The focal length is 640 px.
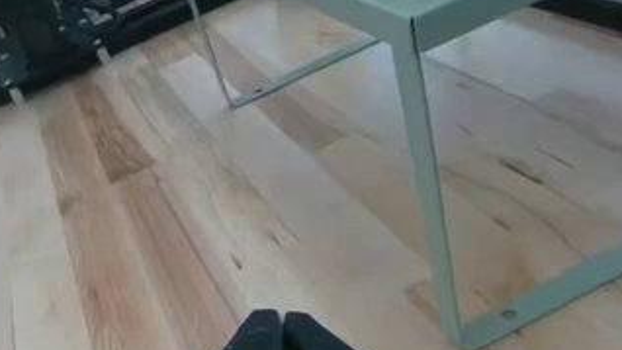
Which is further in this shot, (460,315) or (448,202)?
(448,202)

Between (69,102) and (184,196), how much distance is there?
0.269m

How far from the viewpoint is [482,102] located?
0.445 m

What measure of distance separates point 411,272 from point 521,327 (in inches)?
2.40

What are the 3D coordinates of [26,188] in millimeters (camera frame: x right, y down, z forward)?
(-237, 11, 504)

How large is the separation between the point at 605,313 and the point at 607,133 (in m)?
0.138

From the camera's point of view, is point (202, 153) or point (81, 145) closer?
point (202, 153)

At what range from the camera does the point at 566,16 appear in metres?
0.519

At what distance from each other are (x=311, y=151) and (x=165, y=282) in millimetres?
141

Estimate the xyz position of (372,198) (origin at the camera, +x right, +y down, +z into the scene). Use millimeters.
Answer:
(35, 15, 387)

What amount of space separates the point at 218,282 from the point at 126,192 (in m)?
0.143

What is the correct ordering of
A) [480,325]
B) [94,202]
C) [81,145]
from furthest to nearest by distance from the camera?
[81,145] → [94,202] → [480,325]

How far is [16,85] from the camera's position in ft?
2.211

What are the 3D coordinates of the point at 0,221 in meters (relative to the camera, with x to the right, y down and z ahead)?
(-0.243, 0.036, 0.469)

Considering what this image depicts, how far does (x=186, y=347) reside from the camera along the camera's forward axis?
31.6 centimetres

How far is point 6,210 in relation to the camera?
48.1 cm

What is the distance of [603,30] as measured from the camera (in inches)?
19.25

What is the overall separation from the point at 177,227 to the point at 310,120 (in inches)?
5.31

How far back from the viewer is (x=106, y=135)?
1.791ft

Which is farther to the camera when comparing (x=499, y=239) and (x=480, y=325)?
(x=499, y=239)

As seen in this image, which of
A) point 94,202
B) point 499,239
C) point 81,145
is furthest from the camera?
point 81,145

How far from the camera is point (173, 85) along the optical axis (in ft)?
1.969

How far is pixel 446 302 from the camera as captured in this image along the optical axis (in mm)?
269
